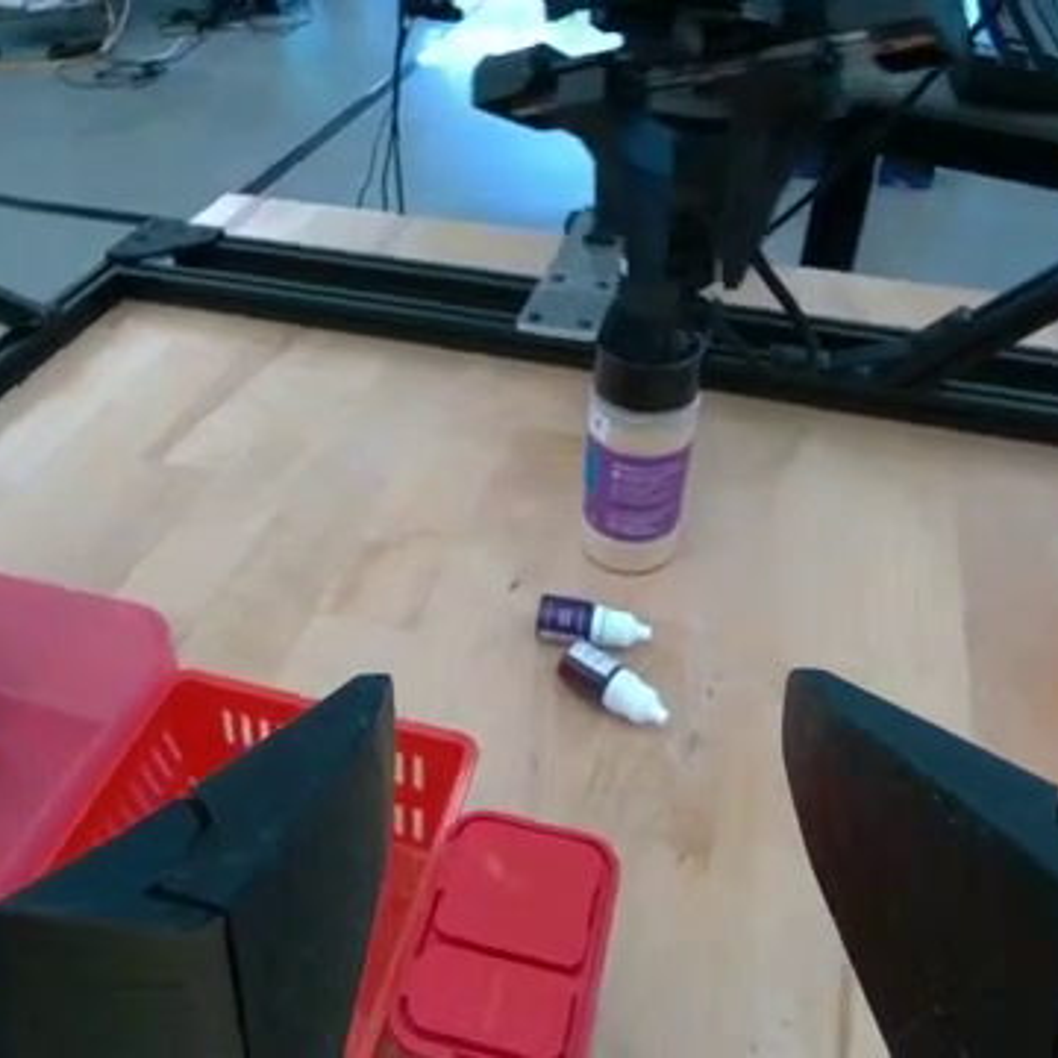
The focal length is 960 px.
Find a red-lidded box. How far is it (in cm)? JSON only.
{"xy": [509, 927], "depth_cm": 23.8}
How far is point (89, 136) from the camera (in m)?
3.208
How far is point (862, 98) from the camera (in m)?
0.763
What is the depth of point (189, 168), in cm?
298.7
